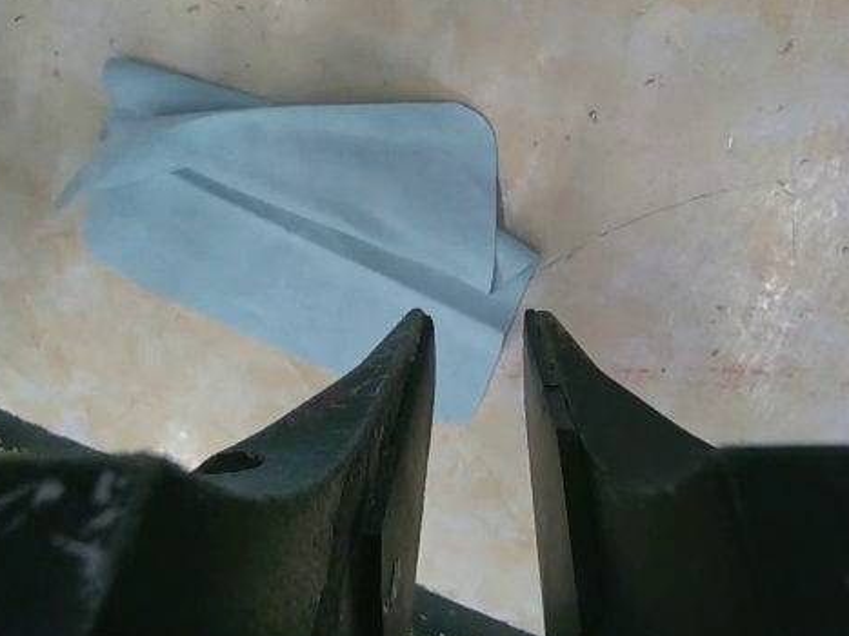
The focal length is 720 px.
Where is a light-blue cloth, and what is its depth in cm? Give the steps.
Location: (300, 224)
Opposite edges: (111, 114), (522, 292)
Apparent span = sqrt((522 - 111)**2 + (292 - 114)**2) = 448 px
True span ~ 13.4 cm
Distance = focal length * true span / apparent span = 720 * 13.4 / 448 = 21.5 cm
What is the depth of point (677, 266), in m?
0.19
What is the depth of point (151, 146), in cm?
21.2
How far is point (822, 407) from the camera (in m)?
0.19
